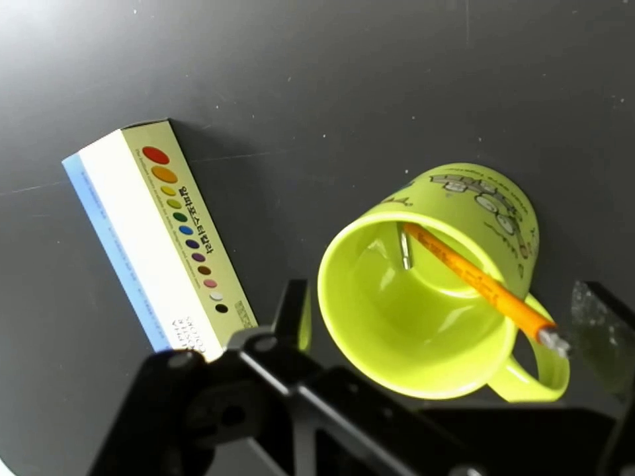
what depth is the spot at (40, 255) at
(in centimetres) 50.3 centimetres
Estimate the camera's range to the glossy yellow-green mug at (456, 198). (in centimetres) 20.6 centimetres
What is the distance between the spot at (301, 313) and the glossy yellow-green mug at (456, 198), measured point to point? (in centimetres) 10.3 centimetres
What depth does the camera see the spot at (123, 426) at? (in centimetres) 9.0 centimetres
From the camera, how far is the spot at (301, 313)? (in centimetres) 13.4 centimetres
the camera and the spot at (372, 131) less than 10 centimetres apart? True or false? false
